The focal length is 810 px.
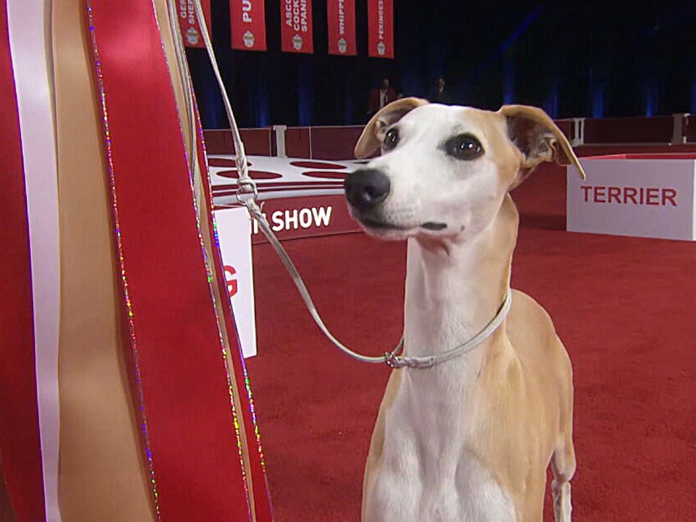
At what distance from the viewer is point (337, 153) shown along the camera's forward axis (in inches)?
502

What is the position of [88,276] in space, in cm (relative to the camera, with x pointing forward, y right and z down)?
(77, -25, 2)

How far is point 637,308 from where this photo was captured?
3.81m

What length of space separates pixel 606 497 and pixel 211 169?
4739mm

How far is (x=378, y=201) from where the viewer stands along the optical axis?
1.10 meters

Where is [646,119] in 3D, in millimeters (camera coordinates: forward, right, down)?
(15167, 5610, -2652)

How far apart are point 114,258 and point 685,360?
2.75 m

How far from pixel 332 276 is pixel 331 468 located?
2.53 meters

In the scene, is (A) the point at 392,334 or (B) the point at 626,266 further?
(B) the point at 626,266

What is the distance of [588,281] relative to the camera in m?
4.39

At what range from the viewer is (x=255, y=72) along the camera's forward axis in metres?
13.0

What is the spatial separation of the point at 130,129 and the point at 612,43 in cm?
1763

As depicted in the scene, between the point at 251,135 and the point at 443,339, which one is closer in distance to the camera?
the point at 443,339

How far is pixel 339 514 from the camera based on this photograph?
6.59ft

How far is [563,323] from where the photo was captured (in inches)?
141

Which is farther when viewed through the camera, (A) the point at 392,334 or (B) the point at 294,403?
(A) the point at 392,334

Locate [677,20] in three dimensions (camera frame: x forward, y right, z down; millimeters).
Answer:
(16240, 6626, -4838)

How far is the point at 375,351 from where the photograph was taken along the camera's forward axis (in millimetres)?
3256

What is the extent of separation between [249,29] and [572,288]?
779cm

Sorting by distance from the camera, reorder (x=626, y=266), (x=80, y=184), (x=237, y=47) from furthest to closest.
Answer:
(x=237, y=47) → (x=626, y=266) → (x=80, y=184)

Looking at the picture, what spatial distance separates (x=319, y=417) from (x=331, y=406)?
99 millimetres

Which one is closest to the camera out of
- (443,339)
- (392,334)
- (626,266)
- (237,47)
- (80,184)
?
(80,184)

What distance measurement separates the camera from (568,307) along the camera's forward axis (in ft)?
12.6
